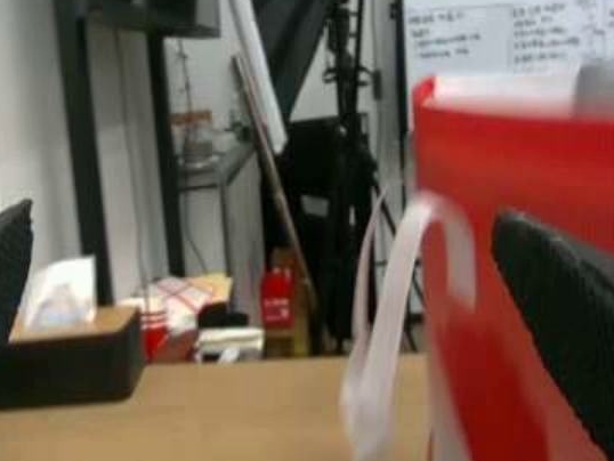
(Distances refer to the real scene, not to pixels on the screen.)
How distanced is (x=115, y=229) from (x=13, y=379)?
420 mm

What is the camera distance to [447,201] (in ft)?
0.887

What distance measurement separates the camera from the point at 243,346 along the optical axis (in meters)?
1.264

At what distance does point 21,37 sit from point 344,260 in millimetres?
1690

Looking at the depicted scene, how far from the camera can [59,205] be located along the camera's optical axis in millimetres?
971

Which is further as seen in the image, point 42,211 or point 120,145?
point 120,145

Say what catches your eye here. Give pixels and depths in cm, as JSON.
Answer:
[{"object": "takeout bag", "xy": [530, 172], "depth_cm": 21.3}]

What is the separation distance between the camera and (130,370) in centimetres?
74.8

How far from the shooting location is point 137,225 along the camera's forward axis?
124.1 cm

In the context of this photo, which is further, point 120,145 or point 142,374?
point 120,145

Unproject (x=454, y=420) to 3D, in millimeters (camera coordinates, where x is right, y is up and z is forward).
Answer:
(73, -72, 300)

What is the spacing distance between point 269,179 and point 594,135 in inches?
101.11

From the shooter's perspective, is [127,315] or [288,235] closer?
[127,315]

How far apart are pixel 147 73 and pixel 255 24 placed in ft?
1.014

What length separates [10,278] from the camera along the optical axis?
0.101 m

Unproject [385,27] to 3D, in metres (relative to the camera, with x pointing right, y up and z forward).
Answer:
(0.338, 0.684, 2.541)

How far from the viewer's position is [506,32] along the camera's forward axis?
241.2 centimetres

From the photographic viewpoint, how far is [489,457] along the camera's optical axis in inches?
10.59
